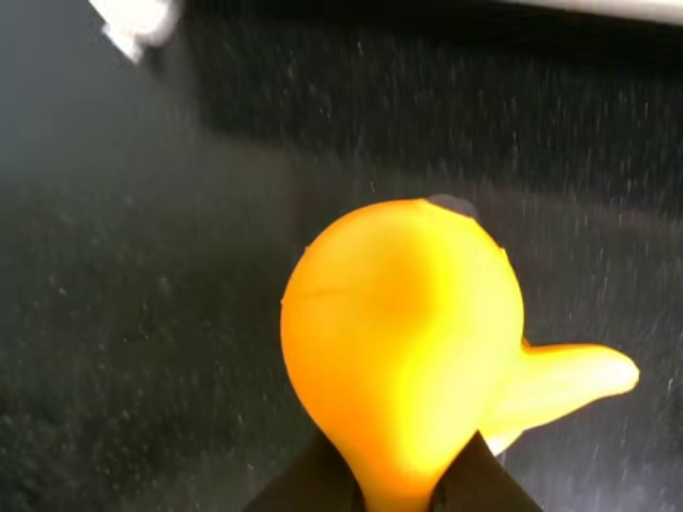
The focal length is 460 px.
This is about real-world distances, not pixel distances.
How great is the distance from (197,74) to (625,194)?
250 mm

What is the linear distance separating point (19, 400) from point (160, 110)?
0.560 feet

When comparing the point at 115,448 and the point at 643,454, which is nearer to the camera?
the point at 643,454

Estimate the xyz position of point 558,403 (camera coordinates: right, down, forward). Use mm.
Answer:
(55, 37, 112)

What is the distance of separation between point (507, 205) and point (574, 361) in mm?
126

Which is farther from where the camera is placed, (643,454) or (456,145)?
(456,145)

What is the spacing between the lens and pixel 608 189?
22.1 cm

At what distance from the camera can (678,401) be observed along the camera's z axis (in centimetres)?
18.6

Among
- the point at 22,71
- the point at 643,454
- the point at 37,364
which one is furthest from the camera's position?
the point at 22,71

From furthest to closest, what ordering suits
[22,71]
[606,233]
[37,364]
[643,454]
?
[22,71], [37,364], [606,233], [643,454]

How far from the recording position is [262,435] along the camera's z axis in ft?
0.685

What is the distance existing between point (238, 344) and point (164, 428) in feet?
0.163

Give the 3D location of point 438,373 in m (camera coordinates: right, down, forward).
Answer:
(0.014, 0.017, 0.067)

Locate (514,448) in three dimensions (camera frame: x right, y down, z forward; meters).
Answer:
(0.074, 0.082, 0.191)

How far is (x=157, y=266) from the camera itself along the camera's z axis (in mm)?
246

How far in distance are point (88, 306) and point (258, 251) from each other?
0.299 feet

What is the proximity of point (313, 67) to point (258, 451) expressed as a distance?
0.689 ft

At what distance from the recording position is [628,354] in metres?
0.195

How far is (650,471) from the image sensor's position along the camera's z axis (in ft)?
0.588

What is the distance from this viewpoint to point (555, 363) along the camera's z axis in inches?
4.45

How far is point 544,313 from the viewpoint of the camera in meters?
0.207

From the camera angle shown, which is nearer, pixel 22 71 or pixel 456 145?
pixel 456 145

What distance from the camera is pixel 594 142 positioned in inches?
9.07
